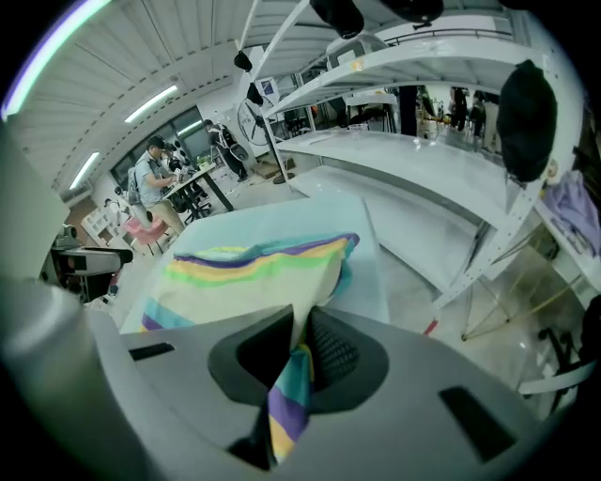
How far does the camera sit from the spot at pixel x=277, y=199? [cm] It's about 190 cm away.
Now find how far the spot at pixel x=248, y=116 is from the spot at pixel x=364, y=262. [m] That's roughly 4.74 m.
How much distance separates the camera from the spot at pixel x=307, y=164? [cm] I'd say 231 cm.
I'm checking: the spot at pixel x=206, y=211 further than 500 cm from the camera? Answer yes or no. No
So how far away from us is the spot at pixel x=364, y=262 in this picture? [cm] Roughly 19 cm.
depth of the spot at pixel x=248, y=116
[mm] That's 3101 mm.
